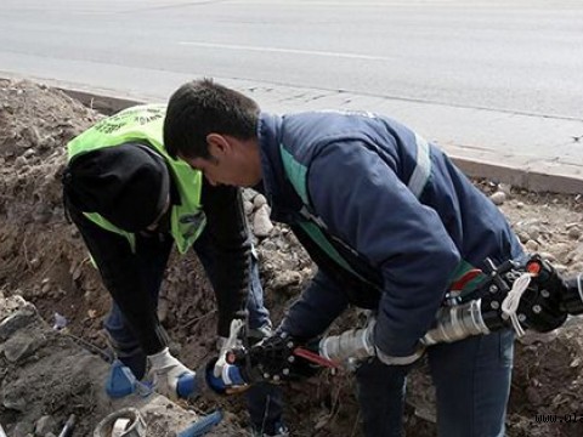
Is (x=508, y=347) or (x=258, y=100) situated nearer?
(x=508, y=347)

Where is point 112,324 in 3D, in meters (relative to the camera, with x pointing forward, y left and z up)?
(3.44, 0.76, -0.45)

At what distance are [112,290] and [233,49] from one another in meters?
8.10

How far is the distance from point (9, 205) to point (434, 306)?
3763mm

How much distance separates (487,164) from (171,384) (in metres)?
2.21

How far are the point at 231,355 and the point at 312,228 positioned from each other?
644 millimetres

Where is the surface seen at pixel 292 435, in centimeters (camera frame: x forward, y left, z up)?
(368, 0, -99)

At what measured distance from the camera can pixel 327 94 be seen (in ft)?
25.2

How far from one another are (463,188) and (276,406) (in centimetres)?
144

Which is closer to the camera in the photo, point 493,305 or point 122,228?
point 493,305

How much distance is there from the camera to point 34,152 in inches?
211

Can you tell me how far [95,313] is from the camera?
4473mm

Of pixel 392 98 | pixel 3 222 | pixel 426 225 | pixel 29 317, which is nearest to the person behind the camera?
pixel 426 225

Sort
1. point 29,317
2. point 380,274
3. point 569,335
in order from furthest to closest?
point 29,317 > point 569,335 > point 380,274

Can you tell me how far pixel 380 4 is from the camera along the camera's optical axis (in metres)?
14.1

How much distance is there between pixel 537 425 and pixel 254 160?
5.76 ft

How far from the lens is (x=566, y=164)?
4583mm

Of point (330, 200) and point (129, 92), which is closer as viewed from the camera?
point (330, 200)

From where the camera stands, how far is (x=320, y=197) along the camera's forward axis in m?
2.01

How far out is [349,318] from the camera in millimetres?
3572

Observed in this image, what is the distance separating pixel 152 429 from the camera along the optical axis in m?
3.33

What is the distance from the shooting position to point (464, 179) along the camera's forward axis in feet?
7.55

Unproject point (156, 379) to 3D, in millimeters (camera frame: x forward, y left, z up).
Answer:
(3289, 552, -655)
